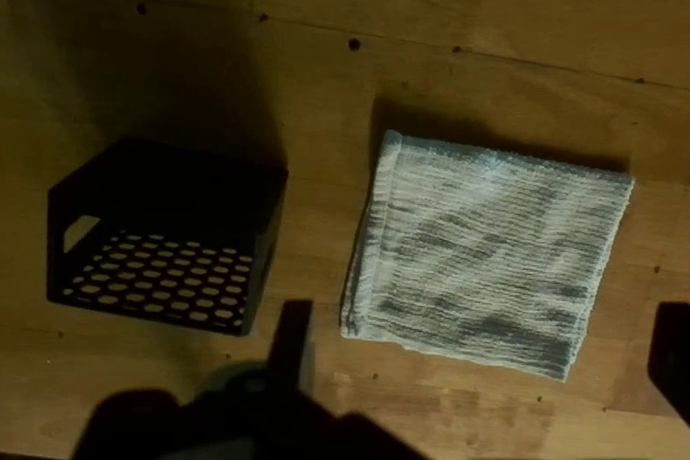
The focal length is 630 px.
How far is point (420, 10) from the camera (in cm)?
46.9
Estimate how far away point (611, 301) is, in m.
0.57
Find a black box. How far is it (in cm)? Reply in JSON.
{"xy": [167, 263], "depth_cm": 47.3}
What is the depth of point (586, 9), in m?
0.47
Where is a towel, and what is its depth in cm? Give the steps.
Pixel: (487, 229)
Endpoints: (359, 230), (600, 278)
Apparent size = √((600 − 359)² + (278 − 230)²) = 246 px
Physical size ≈ 21.2 cm
Depth = focal length × physical size / apparent size = 630 × 21.2 / 246 = 54.3 cm
